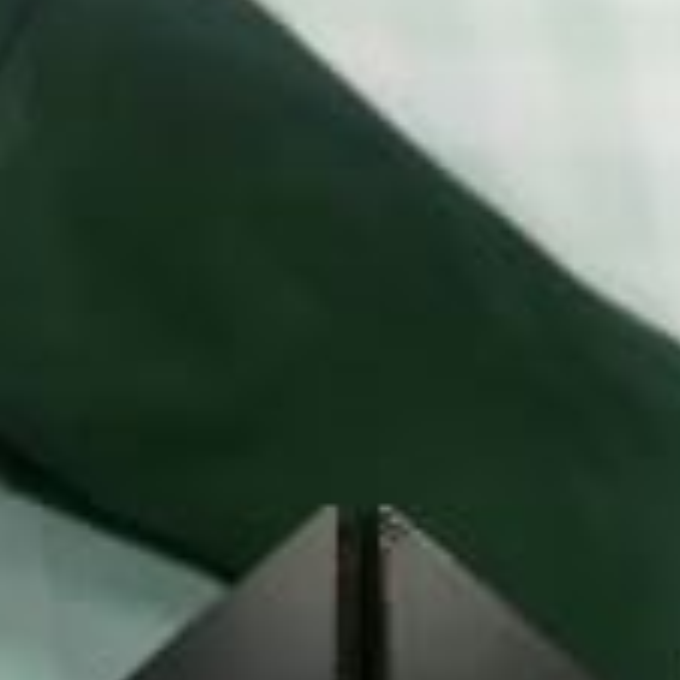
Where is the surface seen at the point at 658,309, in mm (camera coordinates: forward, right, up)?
(558, 124, 12)

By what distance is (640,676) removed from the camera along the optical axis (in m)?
0.50

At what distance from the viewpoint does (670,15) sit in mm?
605

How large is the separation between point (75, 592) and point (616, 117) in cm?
29.4

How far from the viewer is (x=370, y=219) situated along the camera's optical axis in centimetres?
47.3

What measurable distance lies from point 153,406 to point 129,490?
0.03m

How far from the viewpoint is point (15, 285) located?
0.41 metres

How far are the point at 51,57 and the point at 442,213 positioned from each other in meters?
0.14

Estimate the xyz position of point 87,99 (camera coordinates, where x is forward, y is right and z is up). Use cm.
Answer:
(43.0, -7.5, 7.1)

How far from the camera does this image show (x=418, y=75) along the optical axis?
0.52 metres

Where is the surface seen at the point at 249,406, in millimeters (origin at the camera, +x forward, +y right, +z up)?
(440, -27, -20)

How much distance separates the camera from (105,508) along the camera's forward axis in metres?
0.41

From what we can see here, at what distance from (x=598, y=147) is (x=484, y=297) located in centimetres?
10.4

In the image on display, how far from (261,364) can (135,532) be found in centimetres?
6.5

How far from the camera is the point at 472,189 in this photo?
52.2 centimetres

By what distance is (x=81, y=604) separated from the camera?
1.332 ft

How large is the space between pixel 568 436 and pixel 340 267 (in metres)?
0.11

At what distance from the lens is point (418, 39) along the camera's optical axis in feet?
1.73
